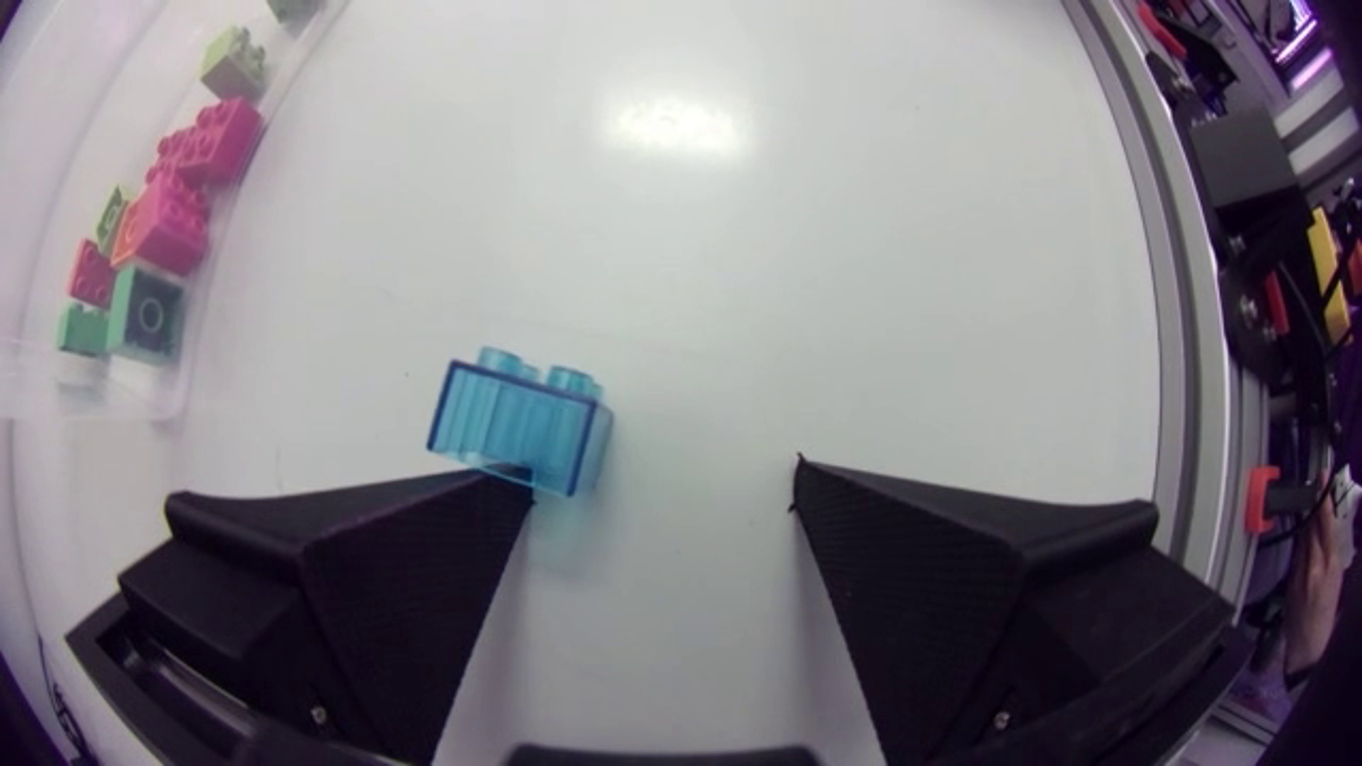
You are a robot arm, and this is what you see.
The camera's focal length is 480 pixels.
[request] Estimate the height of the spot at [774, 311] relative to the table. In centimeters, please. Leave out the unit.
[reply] 0.0
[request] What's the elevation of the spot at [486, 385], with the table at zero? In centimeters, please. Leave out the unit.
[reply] 2.8
